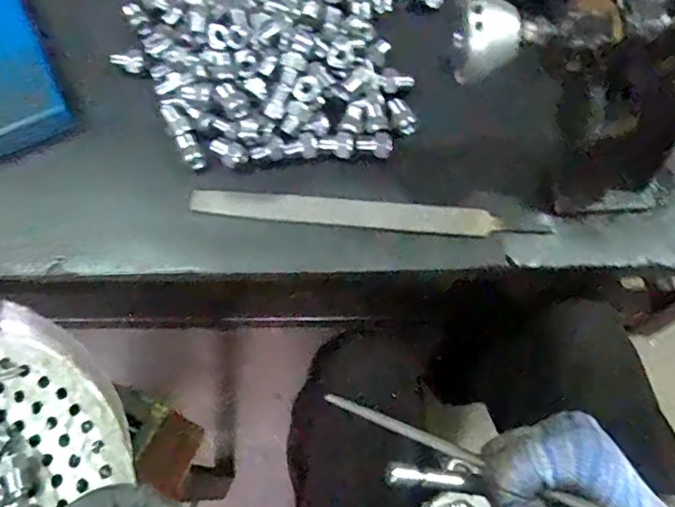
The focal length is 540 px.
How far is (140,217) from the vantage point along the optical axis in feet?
1.56

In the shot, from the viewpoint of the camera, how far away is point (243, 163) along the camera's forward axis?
0.47m

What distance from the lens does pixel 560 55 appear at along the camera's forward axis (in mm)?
435

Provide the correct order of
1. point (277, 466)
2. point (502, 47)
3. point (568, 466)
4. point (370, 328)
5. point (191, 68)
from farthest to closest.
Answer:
point (277, 466) > point (370, 328) > point (191, 68) > point (502, 47) > point (568, 466)

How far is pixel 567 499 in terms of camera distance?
25.0 cm

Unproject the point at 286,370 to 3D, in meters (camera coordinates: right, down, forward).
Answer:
(-0.093, 0.213, 0.989)

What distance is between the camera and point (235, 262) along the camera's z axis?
45.6 cm

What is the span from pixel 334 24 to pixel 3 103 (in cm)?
31.5

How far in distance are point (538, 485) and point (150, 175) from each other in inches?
15.55

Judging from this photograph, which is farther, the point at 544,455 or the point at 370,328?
the point at 370,328

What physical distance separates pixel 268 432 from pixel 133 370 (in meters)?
0.26

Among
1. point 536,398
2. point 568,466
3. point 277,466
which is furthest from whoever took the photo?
point 277,466

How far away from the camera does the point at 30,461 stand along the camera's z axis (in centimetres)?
43.8

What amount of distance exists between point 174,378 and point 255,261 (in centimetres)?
58.5

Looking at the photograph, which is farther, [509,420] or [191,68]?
[509,420]

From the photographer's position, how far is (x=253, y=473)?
92.9cm

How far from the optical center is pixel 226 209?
0.47m

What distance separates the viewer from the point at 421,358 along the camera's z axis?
2.028 ft

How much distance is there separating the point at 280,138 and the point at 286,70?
0.06m

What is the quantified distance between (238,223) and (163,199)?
0.241 feet

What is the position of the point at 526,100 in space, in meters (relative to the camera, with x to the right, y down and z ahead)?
(0.163, -0.132, 0.469)

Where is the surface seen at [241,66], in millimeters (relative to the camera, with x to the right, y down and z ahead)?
(-88, -171, 498)
